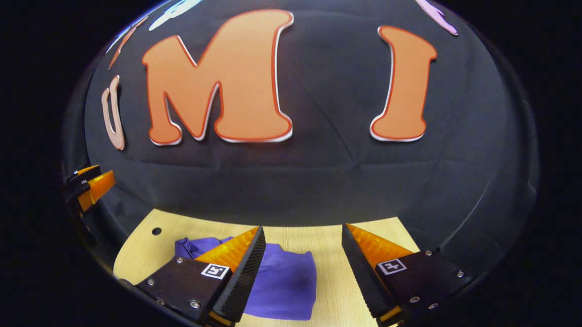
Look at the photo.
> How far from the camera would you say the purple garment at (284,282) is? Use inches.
Its depth is about 12.6 inches.
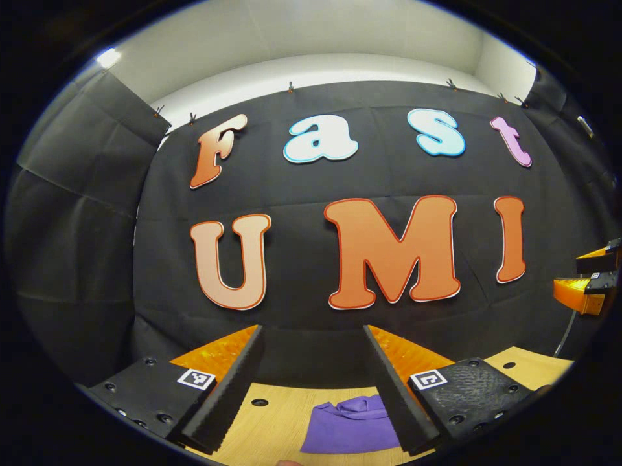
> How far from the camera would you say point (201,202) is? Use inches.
Its depth is about 26.5 inches.
